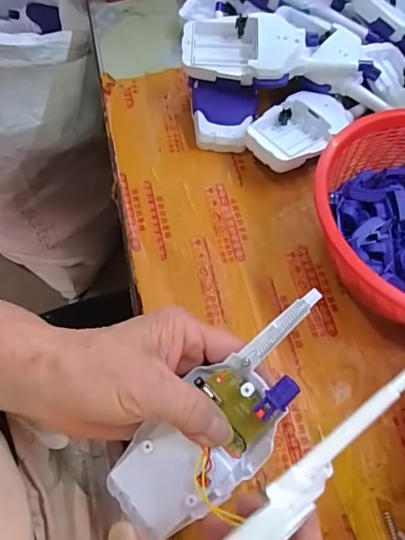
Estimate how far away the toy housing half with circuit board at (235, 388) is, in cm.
26.0
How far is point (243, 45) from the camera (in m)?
0.40
